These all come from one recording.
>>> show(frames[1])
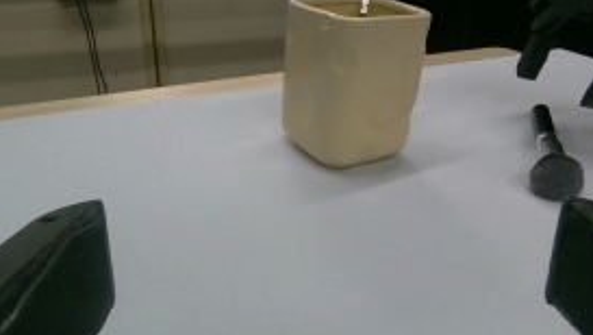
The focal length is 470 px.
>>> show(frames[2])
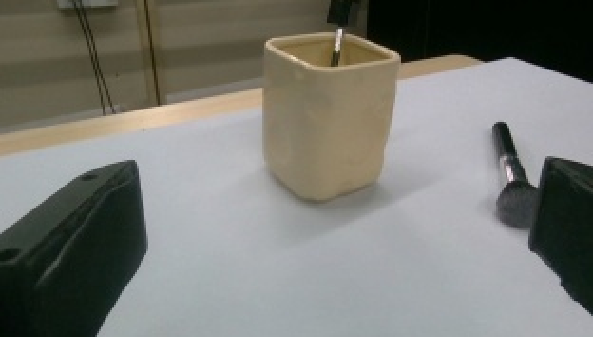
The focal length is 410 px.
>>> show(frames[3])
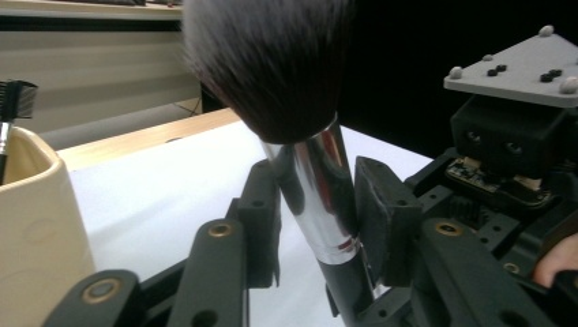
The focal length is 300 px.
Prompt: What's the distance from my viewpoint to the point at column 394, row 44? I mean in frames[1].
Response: 12.3 in

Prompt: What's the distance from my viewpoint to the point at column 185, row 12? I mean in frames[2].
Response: 56.7 in

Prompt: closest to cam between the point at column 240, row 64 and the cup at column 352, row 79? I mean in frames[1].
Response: The cup at column 352, row 79

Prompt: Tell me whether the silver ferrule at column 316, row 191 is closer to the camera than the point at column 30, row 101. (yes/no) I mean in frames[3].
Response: Yes

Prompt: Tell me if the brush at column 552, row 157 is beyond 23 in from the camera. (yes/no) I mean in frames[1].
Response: No

